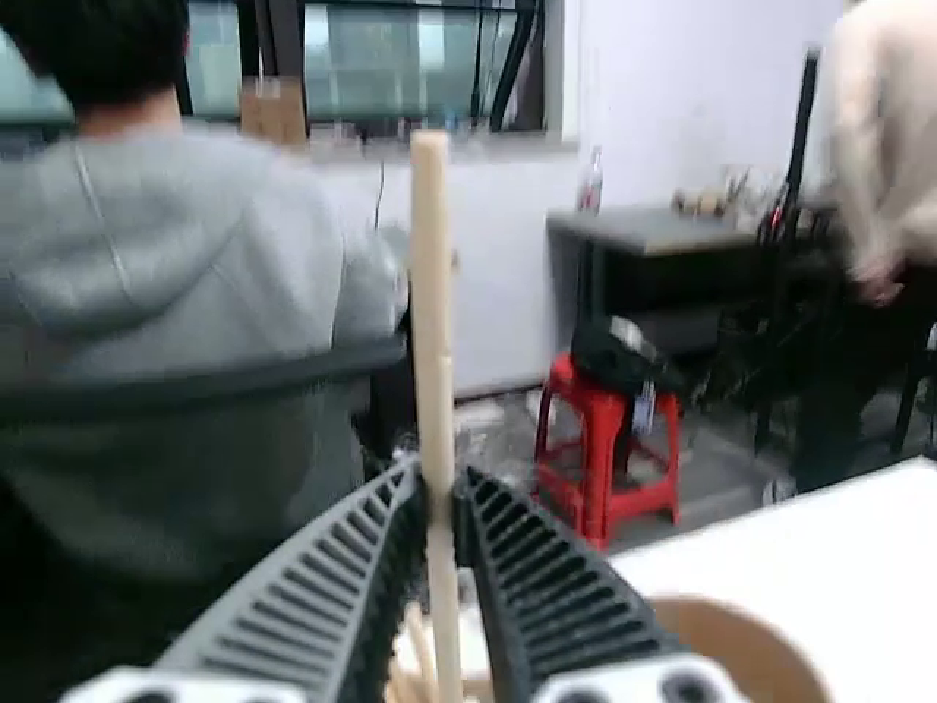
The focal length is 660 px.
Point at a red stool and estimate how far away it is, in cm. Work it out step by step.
Position in the image: (596, 506)
Opposite edges: (606, 390), (606, 547)
Size in pixels = 547 − 390 = 157 px
True size ≈ 38.6 cm
Distance = focal length × true size ÷ size in pixels = 660 × 38.6 ÷ 157 = 162.3 cm
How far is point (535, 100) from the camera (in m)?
2.263
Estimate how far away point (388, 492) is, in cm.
11.6
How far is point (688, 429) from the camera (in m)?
2.074
